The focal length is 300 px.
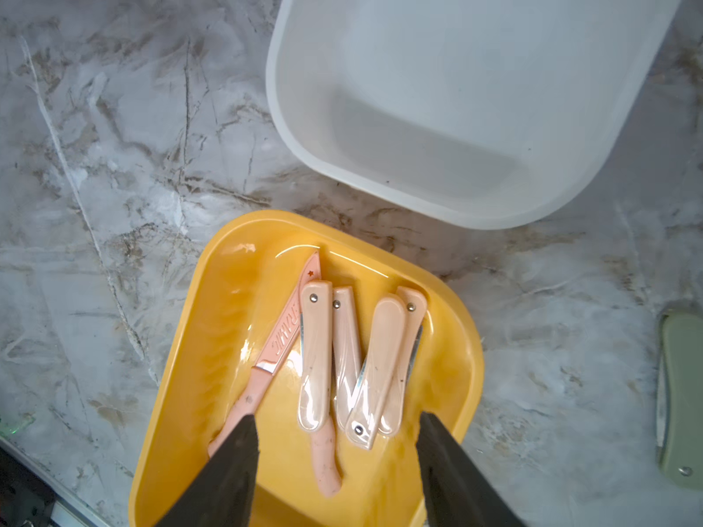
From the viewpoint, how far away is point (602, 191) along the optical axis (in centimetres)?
18.7

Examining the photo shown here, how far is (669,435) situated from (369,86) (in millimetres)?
278

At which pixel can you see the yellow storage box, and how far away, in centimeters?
(179, 366), 18.1 centimeters

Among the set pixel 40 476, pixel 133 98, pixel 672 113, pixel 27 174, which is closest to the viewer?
pixel 672 113

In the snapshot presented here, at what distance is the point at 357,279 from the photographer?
21.3cm

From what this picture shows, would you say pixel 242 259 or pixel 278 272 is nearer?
pixel 242 259

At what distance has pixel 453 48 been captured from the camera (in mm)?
195

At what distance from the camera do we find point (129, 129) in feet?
0.803

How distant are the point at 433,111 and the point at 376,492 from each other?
0.255 m

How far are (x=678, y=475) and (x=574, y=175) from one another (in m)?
0.194

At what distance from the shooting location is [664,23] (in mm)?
123

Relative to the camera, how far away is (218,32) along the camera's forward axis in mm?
224

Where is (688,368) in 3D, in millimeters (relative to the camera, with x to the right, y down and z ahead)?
(192, 56, 177)

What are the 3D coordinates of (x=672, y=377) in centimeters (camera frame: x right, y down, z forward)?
(18.6, 6.2, 18.0)

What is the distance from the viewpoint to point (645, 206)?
0.603 ft

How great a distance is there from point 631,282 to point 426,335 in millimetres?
126

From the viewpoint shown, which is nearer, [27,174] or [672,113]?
[672,113]

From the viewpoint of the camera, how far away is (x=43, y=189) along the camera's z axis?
0.266 m

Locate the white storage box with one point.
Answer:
[463, 209]
